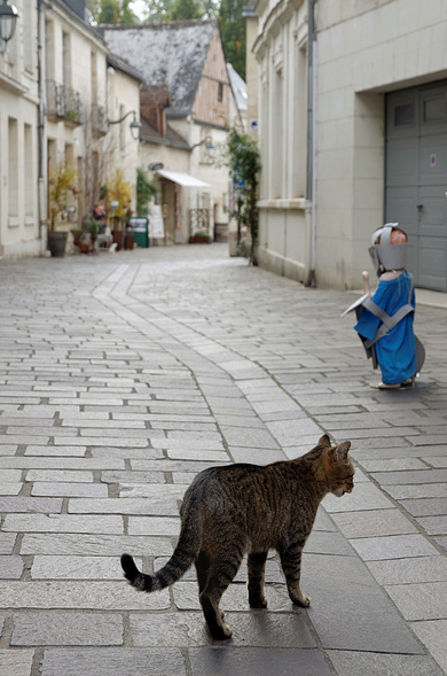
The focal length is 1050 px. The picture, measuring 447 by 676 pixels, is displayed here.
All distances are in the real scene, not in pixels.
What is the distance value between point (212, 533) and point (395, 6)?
1262 centimetres

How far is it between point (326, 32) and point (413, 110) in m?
2.63

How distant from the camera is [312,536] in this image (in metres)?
4.29

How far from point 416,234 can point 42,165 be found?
16.5 m

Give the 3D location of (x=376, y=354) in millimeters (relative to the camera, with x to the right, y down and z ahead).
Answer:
(1119, 117, 7680)

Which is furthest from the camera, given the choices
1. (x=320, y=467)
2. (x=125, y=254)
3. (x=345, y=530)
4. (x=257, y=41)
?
(x=125, y=254)

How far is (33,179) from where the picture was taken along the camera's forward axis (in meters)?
29.0

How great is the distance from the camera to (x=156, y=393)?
7.46 m

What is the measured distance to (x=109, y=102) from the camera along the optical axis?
38869 millimetres

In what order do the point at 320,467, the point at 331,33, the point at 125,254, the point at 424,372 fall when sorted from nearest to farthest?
the point at 320,467
the point at 424,372
the point at 331,33
the point at 125,254

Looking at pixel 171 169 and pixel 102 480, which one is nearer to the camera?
pixel 102 480

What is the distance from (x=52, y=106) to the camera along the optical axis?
1204 inches

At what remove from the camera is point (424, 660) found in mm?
3105

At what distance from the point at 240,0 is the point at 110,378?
60367 millimetres

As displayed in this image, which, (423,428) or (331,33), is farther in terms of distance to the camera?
(331,33)

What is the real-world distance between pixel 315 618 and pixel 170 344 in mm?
6828

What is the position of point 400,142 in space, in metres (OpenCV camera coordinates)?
(2.64, -2.91, 15.67)

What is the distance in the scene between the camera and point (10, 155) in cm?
2750

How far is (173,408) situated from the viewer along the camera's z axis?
6.89 meters

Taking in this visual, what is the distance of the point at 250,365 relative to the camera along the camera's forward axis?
28.8ft

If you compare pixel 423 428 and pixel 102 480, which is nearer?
pixel 102 480

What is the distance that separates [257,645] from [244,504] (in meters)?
0.42

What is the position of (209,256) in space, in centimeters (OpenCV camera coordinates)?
(-44, -249, 3210)
